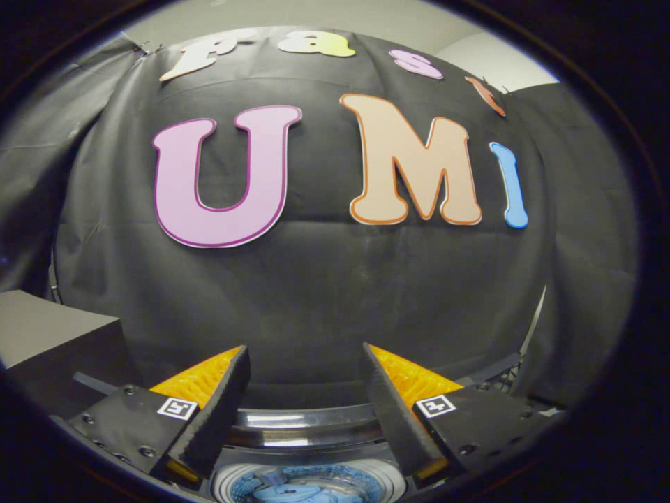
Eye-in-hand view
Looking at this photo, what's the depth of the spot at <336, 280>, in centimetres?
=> I'd say 28.4 centimetres.
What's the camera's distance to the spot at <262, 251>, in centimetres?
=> Close to 26.9 centimetres.
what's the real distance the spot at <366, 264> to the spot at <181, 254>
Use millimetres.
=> roughly 244 millimetres
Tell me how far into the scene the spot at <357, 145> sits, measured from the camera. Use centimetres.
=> Maybe 29.3 centimetres.
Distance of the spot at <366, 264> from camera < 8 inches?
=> No
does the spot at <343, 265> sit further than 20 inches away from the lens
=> No
